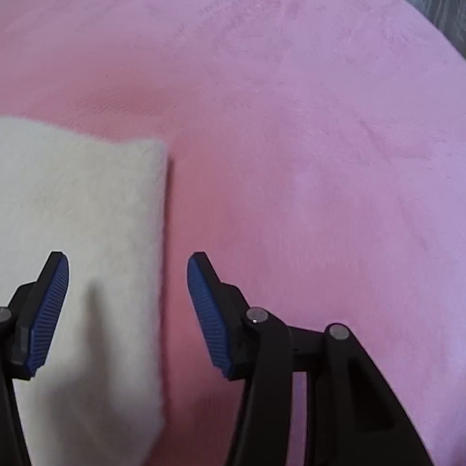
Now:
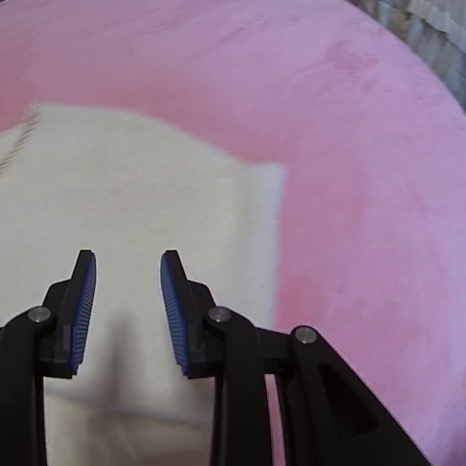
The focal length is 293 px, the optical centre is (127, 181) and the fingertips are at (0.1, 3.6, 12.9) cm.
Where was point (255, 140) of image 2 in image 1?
[132, 108]
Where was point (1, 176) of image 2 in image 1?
out of view
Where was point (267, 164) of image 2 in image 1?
[137, 138]
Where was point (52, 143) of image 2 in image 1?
out of view
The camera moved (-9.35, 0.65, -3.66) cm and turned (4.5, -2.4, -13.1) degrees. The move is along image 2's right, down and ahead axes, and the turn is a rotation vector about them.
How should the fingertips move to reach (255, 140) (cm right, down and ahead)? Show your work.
Match in image 1: (132, 108)
Lens distortion: too large to triangulate
Depth ≈ 25.2 cm
Right of the camera ≈ 11.9 cm
Down from the camera ≈ -3.8 cm
Offset = (right, down, depth) - fingertips = (11.9, -3.8, 25.2) - (0.1, 3.6, 12.9) = (11.8, -7.4, 12.3) cm
Is that point where the fingertips would close? no
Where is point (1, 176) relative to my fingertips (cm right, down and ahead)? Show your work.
Match in image 1: out of view, so can't triangulate
Depth ≈ 28.2 cm
Right of the camera ≈ -13.0 cm
Down from the camera ≈ -0.5 cm
Offset = (right, down, depth) - fingertips = (-13.0, -0.5, 28.2) - (0.1, 3.6, 12.9) = (-13.1, -4.1, 15.3) cm
Is that point where the fingertips would close? no
